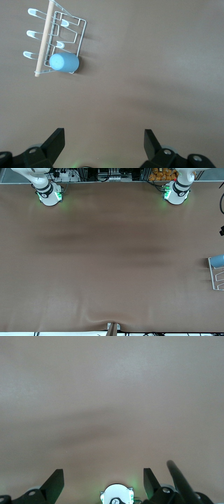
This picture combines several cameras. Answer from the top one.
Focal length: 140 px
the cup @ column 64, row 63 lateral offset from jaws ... left by 15.0 centimetres
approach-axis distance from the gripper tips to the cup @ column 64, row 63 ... 28.9 centimetres
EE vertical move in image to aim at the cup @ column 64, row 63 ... up
